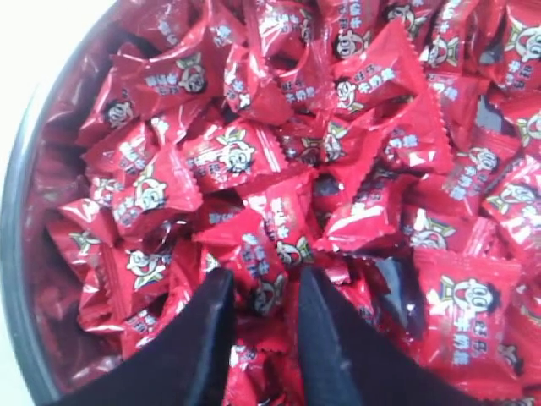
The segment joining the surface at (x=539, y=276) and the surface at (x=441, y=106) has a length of 6.4 cm.
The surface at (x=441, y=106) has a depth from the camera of 15.0 cm.
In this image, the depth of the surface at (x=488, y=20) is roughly 15.8 cm.
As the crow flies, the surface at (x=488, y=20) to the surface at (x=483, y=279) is 9.7 cm.
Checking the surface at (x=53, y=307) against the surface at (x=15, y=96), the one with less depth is the surface at (x=53, y=307).
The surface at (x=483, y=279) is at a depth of 12.6 cm.
